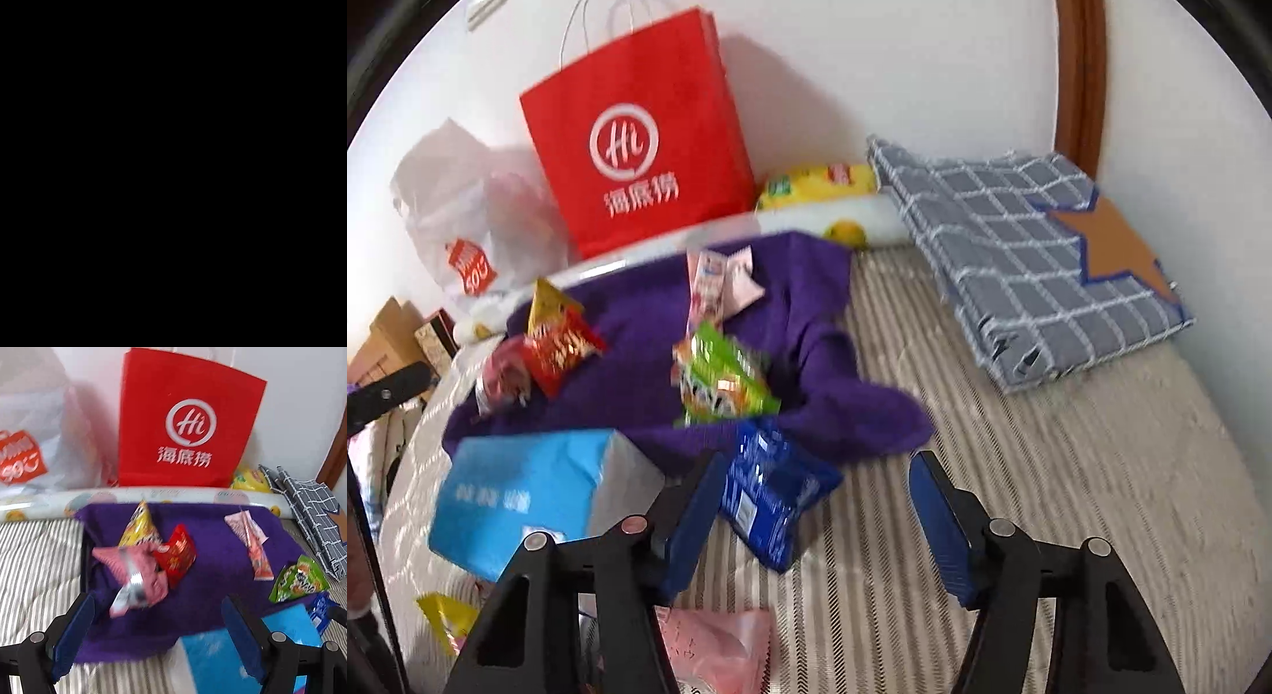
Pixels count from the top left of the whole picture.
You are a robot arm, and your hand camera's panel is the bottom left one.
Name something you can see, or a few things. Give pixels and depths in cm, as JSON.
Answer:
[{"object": "pink wrapper", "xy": [132, 577], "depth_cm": 17.7}, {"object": "purple cloth", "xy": [211, 577], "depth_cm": 25.7}]

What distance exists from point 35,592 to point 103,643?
0.121 meters

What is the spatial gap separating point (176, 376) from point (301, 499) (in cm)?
34.2

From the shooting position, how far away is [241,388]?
0.273 meters

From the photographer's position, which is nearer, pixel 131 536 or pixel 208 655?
pixel 208 655

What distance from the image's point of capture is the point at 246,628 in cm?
7.6

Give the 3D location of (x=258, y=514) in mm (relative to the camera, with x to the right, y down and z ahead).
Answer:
(162, -14, 366)

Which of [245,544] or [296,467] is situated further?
[296,467]

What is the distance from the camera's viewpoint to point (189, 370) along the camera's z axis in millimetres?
247

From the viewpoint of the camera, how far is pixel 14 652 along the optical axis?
51 millimetres

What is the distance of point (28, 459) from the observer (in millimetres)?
237

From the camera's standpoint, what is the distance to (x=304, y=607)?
0.585ft

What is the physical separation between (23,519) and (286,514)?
518 millimetres

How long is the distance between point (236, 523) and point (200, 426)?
17.6cm

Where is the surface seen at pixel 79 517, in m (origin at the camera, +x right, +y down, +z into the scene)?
(-0.124, -0.005, 0.249)

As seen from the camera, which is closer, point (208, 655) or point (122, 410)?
point (208, 655)

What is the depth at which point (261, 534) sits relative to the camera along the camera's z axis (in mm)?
330

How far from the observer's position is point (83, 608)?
0.284ft
